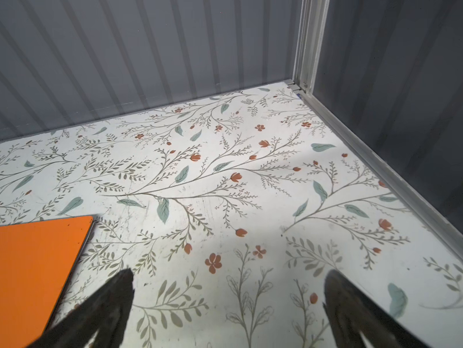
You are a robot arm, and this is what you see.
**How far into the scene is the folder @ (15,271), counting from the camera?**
19.8cm

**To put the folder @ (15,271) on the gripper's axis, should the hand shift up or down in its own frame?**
down

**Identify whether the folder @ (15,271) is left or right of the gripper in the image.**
left

